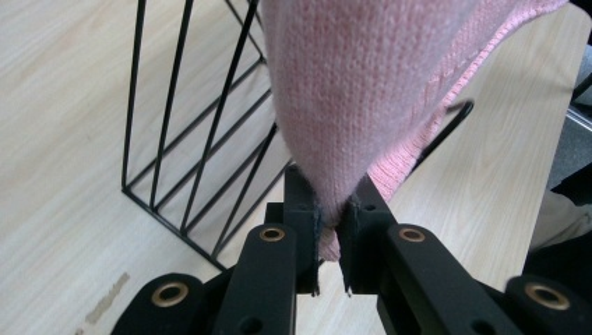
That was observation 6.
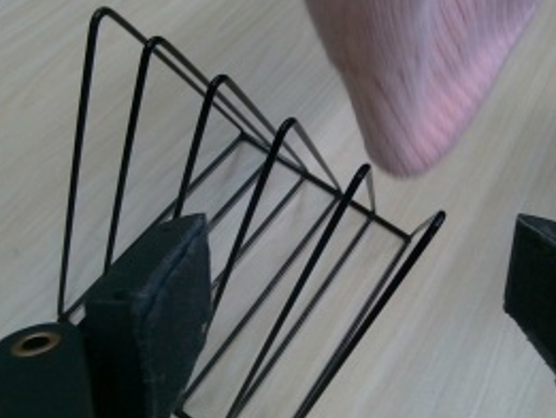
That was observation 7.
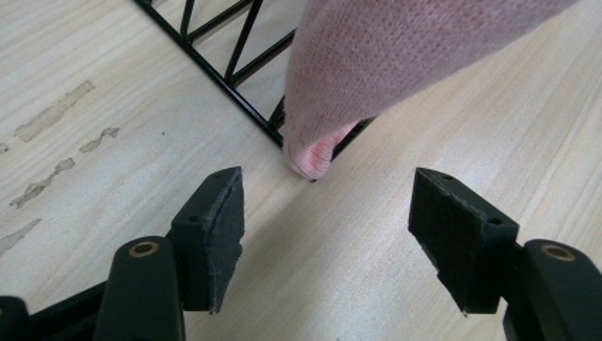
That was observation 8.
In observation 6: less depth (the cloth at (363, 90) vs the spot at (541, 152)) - The cloth at (363, 90)
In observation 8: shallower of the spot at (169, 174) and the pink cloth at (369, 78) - The pink cloth at (369, 78)
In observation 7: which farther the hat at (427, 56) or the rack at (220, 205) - The rack
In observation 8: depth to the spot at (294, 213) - 14.9 centimeters
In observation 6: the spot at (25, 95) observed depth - 27.8 centimeters
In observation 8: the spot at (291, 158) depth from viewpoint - 12.8 centimeters
